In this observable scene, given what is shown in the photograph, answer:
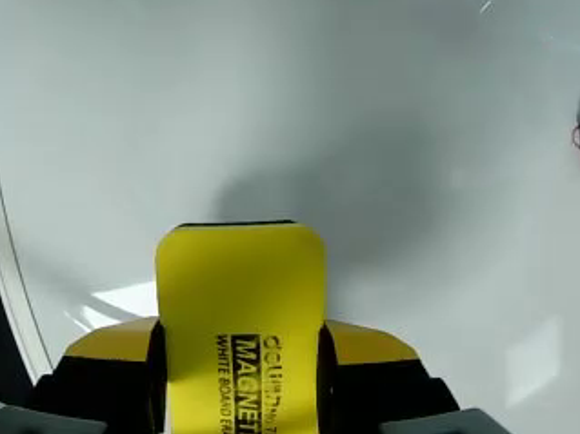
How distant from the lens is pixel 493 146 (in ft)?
0.591

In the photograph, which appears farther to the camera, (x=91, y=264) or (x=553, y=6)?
(x=553, y=6)

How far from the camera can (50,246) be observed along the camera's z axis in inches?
6.20

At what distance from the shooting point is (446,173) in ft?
0.582

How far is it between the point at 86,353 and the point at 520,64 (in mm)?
241

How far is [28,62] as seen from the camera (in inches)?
5.95

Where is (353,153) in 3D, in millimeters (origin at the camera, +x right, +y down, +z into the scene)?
(29, -28, 171)

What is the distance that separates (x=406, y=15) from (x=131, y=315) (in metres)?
0.201

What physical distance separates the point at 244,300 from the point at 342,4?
149 millimetres

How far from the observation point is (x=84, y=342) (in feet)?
0.269

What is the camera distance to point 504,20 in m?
0.179

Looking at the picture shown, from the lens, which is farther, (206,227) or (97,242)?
(97,242)

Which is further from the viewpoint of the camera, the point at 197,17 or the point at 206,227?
the point at 197,17

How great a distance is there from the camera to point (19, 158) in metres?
0.153

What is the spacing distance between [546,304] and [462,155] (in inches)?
4.30

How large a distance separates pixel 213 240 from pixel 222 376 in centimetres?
3.9

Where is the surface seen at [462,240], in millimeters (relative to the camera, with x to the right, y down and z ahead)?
(87, 14, 180)

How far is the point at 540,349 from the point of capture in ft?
0.626

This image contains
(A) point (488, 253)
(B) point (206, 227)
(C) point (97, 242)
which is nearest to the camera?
(B) point (206, 227)

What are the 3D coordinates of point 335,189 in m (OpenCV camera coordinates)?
(0.020, -0.012, 0.171)

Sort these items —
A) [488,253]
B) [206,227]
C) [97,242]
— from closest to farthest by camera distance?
1. [206,227]
2. [97,242]
3. [488,253]

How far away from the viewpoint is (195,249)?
0.099 meters

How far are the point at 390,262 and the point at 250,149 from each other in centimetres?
8.3
